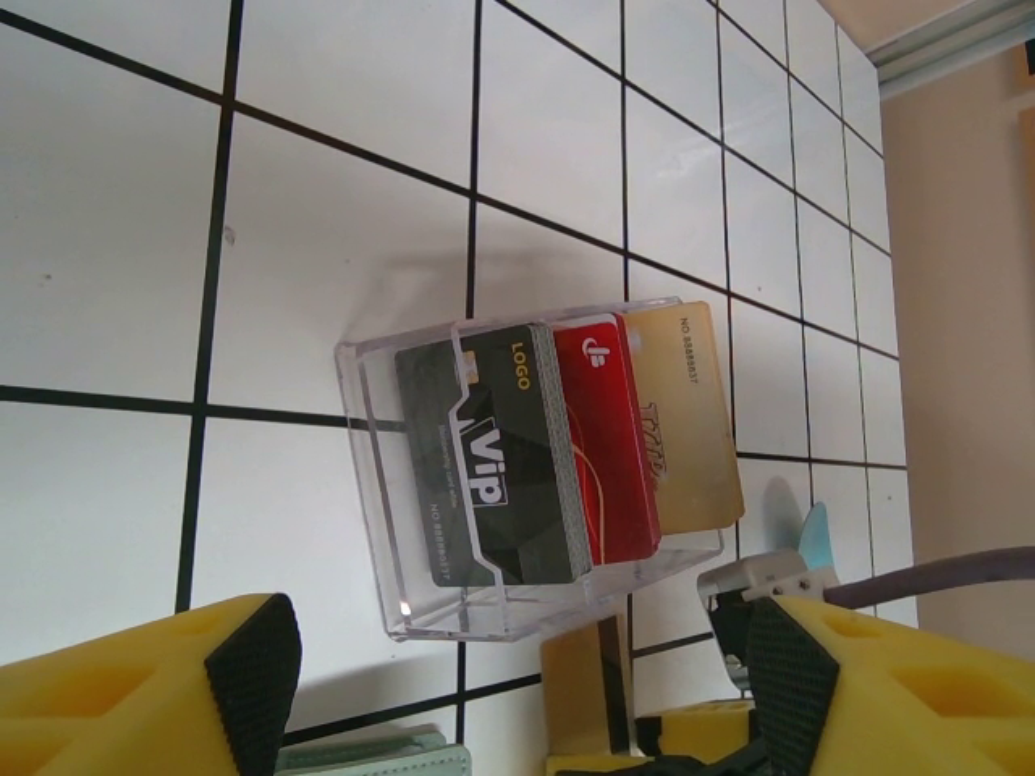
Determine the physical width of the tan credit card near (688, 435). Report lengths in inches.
Looks like 1.3 in.
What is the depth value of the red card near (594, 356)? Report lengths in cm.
Looks like 22.8 cm.
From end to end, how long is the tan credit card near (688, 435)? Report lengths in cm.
8.4 cm, roughly.
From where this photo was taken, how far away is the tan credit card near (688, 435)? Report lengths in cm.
Maybe 24.0 cm.
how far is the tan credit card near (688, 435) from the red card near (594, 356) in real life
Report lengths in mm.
It's about 49 mm.
